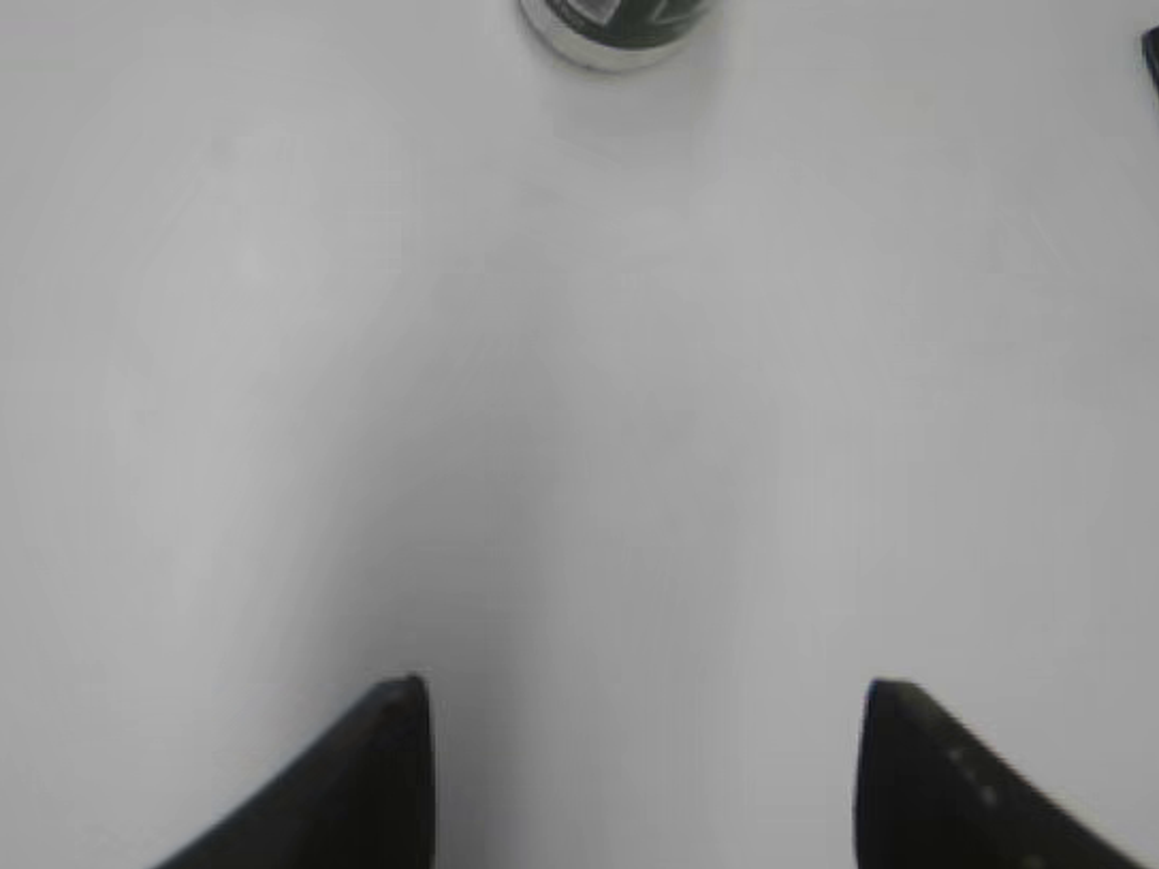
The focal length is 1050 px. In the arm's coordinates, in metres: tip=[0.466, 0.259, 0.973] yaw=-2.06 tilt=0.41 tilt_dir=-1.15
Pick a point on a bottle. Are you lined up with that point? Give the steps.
Bottle: at (594, 33)
Going straight down, the gripper lands at: (461, 565)
Gap right in the picture: about 0.033 m
Gap up in the picture: about 0.147 m
Picture right, in the arm's axes = (cos(yaw), sin(yaw)) = (cos(-2.06), sin(-2.06)) = (-0.470, -0.883)
Picture up, in the arm's axes = (-sin(yaw), cos(yaw)) = (0.883, -0.470)
Move = gap right * picture right + gap up * picture up = 0.033 * (-0.470, -0.883) + 0.147 * (0.883, -0.470) = (0.114, -0.098) m
New position = tip + move = (0.466, 0.259) + (0.114, -0.098) = (0.580, 0.161) m
Length of the move = sqrt(0.114^2 + (-0.098)^2) = 0.150 m
Lined up (within 0.02 m)? 0.150 >= 0.02, so no
